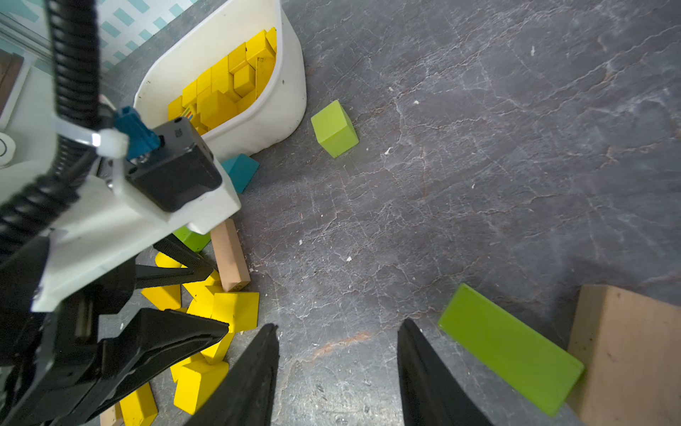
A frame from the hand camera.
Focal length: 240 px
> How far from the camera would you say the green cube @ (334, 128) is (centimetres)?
20.8 centimetres
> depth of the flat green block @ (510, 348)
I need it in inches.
4.9 inches
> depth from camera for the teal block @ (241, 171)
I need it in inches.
10.5 inches
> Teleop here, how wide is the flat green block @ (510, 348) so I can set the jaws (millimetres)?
29 millimetres
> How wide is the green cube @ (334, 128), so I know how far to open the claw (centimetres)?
3.3 centimetres
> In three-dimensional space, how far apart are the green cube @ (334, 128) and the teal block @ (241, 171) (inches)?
4.8 inches
